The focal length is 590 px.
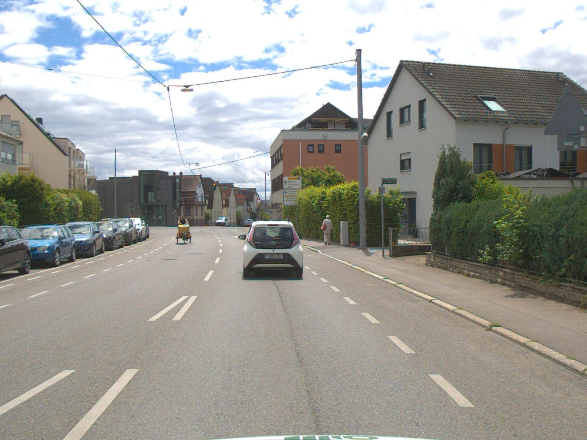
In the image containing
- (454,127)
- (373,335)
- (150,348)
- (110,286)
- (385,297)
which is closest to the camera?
(150,348)

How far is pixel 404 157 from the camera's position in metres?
38.1

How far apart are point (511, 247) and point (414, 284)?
2.61 metres

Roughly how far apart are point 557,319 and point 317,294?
5.06 m

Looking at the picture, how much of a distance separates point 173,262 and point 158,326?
13.4m

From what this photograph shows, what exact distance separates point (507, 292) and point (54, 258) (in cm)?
1537

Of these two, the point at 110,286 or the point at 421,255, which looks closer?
the point at 110,286

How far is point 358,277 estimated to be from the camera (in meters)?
16.1

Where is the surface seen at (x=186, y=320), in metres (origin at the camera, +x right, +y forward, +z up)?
(-1.64, 9.10, -1.47)

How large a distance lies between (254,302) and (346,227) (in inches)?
786

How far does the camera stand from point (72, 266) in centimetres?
2105

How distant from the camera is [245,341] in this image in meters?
7.42

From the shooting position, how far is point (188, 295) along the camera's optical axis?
12084 mm

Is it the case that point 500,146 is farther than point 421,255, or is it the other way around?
point 500,146

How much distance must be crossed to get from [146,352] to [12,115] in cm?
5849

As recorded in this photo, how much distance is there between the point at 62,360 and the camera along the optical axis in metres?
6.48

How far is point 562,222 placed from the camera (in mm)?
10508

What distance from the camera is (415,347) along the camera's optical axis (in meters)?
7.08

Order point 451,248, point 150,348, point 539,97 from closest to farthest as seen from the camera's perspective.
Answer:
point 150,348 → point 451,248 → point 539,97

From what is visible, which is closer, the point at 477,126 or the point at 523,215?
the point at 523,215

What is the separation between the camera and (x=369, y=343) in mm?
7414

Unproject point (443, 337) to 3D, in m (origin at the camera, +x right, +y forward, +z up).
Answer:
(1.98, 7.79, -1.47)

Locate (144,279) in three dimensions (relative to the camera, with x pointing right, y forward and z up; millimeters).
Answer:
(-3914, 15599, -1482)
